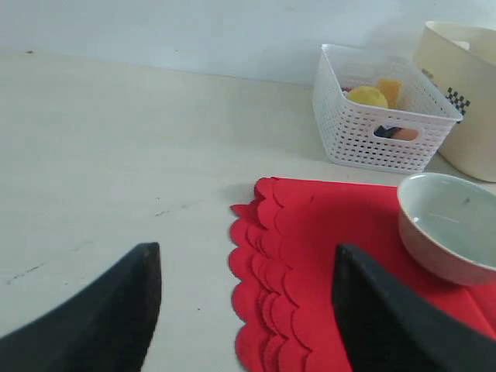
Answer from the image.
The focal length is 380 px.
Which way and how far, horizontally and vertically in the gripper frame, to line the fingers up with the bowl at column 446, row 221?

8.1 inches right, then 4.7 inches down.

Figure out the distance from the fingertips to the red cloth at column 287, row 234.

9.9 inches.

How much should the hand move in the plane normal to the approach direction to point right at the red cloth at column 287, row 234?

1.5 inches right, then 4.6 inches down.

